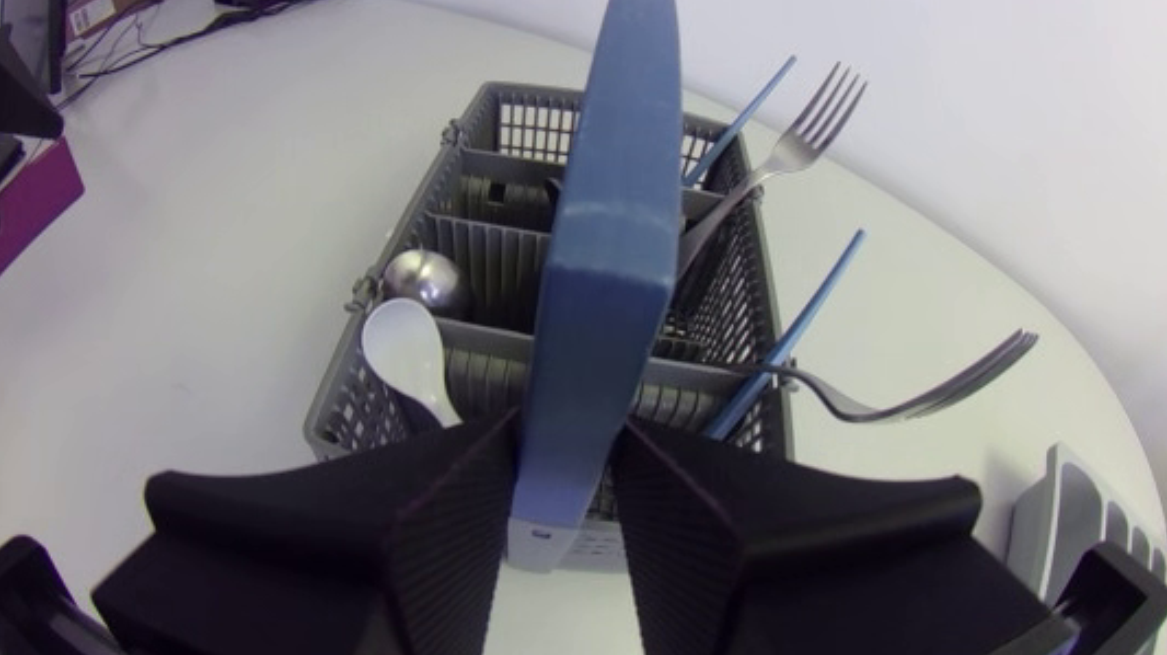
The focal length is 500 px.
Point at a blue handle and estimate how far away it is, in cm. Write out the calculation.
Position in the image: (609, 182)
Opposite edges: (546, 252), (676, 281)
Apparent size = sqrt((676 - 546)^2 + (281 - 252)^2) = 133 px
Actual size: about 1.7 cm
Distance from the camera = focal length * actual size / apparent size = 500 * 1.7 / 133 = 6.4 cm
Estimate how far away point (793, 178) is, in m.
0.449
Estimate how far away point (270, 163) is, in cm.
38.3
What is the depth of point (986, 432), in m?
0.282
